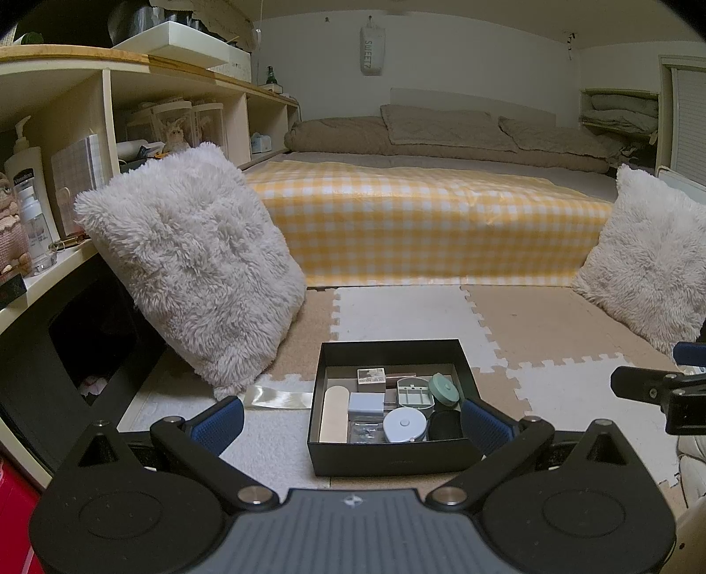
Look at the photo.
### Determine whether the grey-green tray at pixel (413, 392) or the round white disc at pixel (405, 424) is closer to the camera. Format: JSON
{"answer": "round white disc"}

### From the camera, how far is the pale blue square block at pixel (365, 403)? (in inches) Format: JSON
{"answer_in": 16.5}

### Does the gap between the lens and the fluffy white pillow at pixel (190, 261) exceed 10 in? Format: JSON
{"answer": true}

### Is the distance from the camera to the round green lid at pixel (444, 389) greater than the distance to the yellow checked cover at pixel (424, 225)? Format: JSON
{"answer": false}

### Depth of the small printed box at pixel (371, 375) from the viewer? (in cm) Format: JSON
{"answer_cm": 46.7}

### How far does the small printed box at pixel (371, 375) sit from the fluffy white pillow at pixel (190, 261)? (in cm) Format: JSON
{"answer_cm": 29.5}

